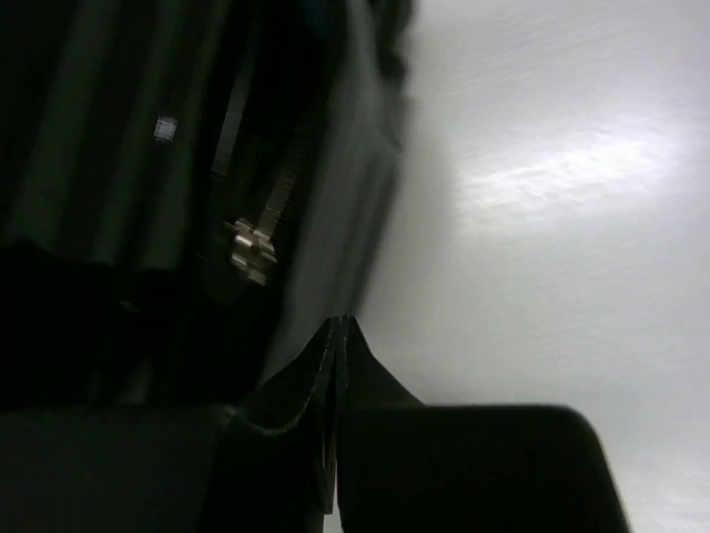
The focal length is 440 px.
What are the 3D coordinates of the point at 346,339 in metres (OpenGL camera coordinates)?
(-0.003, -0.019, -0.120)

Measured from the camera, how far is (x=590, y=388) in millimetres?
194

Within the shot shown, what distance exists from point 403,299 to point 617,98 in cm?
13.9

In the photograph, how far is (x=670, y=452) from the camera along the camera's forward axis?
7.19 inches

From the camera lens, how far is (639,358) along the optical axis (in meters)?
0.19

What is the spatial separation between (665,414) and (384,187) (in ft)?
0.54

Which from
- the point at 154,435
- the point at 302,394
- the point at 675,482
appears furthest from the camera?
the point at 675,482

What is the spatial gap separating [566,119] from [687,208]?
0.07 meters

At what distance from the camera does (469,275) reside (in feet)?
0.72

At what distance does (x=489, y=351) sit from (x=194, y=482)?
0.654ft

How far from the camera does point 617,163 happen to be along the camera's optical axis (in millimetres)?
199

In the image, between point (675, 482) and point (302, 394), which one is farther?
point (675, 482)

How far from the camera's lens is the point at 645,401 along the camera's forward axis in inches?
7.35

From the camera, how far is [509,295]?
0.689 feet

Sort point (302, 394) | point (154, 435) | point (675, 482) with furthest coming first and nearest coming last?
1. point (675, 482)
2. point (302, 394)
3. point (154, 435)

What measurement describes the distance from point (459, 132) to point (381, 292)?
9.3 cm

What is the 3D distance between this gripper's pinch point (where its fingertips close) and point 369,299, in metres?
0.09

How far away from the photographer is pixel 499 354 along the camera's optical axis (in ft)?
0.69

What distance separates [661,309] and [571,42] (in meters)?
0.13

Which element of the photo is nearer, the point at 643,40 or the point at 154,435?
the point at 154,435

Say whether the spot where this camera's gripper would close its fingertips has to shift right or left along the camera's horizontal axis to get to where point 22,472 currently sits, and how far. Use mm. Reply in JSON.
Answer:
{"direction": "left", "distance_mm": 18}

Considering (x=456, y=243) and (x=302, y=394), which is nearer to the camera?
(x=302, y=394)

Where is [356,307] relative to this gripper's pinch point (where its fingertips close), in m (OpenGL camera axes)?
(0.005, -0.001, -0.089)

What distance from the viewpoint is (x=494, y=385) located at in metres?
0.21

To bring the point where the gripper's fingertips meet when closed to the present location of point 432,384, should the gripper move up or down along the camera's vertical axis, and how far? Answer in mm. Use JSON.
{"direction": "down", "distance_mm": 40}

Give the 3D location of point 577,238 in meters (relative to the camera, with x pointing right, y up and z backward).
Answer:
(0.102, 0.015, -0.201)

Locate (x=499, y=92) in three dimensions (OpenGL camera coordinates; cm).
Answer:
(7.2, 8.9, -22.0)
